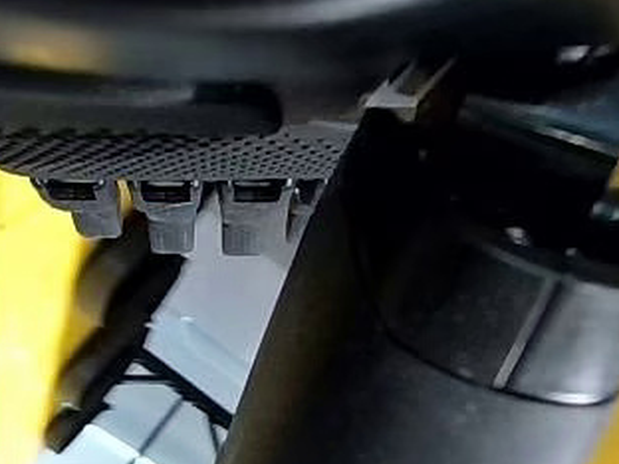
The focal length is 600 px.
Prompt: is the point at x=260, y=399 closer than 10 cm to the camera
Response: Yes.

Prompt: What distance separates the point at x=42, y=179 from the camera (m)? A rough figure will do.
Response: Around 0.09 m.

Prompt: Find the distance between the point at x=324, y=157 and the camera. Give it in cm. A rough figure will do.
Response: Around 9 cm.

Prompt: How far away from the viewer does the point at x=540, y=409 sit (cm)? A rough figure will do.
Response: Around 7 cm.

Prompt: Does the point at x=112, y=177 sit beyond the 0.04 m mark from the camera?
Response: Yes.

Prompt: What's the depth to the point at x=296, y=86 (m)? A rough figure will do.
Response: Around 0.06 m.

